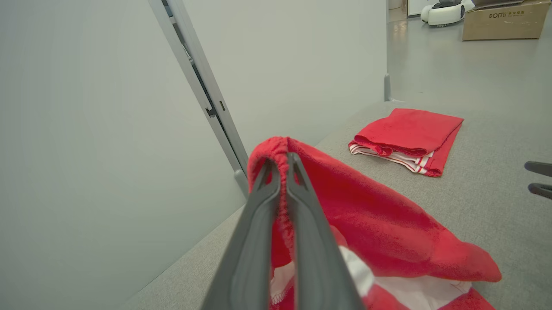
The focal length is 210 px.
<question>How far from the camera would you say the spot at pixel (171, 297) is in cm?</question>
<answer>33.3 cm.</answer>
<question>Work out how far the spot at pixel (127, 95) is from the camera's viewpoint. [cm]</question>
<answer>42.3 cm.</answer>
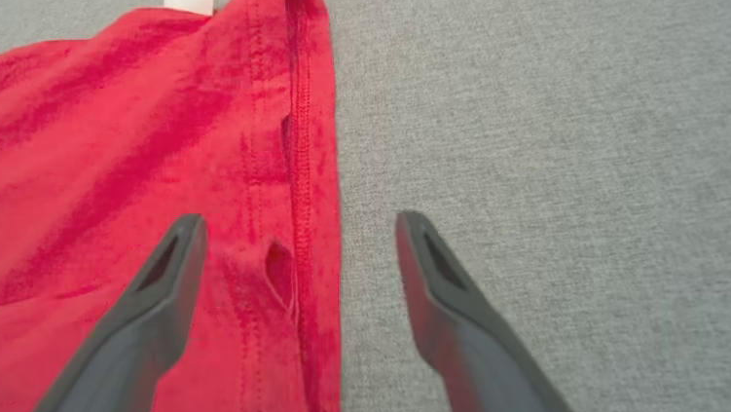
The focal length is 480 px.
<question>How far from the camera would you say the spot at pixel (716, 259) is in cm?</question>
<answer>15.9 cm.</answer>
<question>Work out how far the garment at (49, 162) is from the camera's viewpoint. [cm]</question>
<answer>19.6 cm.</answer>
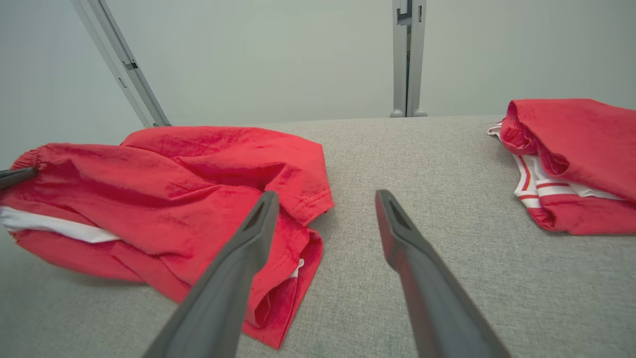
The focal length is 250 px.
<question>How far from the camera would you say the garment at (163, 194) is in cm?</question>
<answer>24.1 cm.</answer>
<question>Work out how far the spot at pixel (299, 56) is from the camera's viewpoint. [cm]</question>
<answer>74.9 cm.</answer>
